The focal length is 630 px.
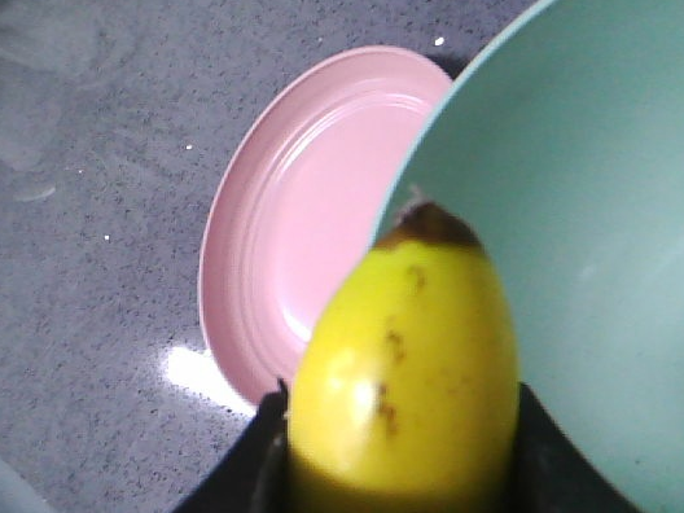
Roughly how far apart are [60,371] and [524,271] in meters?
0.433

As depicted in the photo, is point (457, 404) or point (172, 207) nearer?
point (457, 404)

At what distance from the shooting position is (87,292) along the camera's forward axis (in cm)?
54.1

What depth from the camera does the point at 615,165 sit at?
0.216 metres

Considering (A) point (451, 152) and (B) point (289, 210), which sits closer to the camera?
(A) point (451, 152)

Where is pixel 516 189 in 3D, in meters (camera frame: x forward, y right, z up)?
(0.221, 0.061, 0.023)

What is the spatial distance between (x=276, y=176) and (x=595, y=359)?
0.231 metres

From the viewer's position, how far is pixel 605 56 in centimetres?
19.1

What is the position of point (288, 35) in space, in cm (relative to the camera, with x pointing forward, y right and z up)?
(44.7, -3.7, 15.4)

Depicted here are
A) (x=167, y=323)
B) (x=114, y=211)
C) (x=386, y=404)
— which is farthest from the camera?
(x=114, y=211)

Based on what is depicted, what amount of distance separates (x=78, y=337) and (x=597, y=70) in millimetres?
461

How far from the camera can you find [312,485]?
8.3 centimetres

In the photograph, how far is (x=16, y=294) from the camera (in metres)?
0.643

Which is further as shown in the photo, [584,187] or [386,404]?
[584,187]

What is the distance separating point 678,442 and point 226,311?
0.842ft

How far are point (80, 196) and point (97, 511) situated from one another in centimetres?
29.2

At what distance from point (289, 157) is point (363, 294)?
311mm

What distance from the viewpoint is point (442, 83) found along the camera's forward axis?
29.6 cm

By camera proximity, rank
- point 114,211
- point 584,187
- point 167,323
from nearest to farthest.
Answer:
point 584,187
point 167,323
point 114,211

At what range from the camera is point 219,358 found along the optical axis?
0.368m

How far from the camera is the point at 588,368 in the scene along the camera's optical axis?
9.08 inches

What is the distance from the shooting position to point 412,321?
83mm

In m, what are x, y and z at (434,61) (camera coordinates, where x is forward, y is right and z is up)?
(0.342, 0.050, 0.105)
